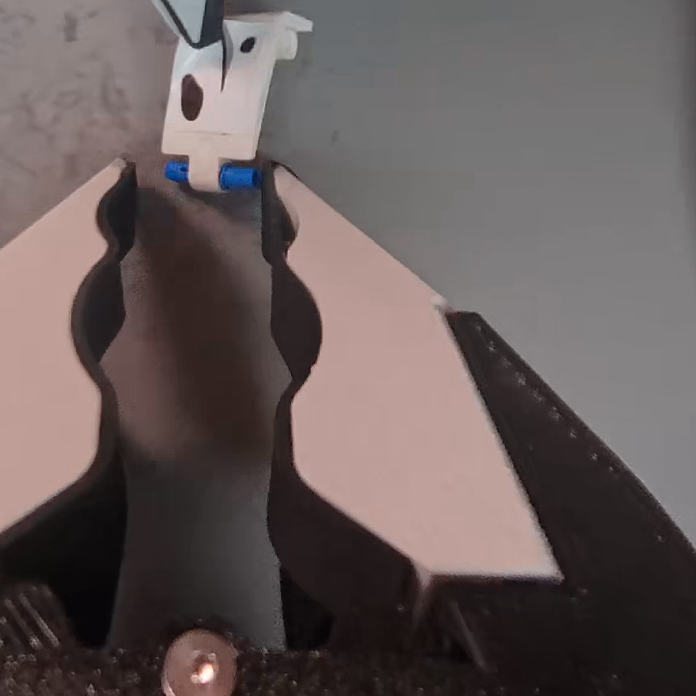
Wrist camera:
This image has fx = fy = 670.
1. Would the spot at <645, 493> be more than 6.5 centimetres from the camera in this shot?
Yes.
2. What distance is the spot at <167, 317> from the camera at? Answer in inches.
About 5.7 inches.
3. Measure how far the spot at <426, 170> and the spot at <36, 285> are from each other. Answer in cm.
About 10.6 centimetres.
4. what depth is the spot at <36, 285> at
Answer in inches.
About 3.6 inches.
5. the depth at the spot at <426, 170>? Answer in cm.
About 16.8 centimetres.
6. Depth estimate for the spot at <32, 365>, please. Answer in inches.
About 3.1 inches.
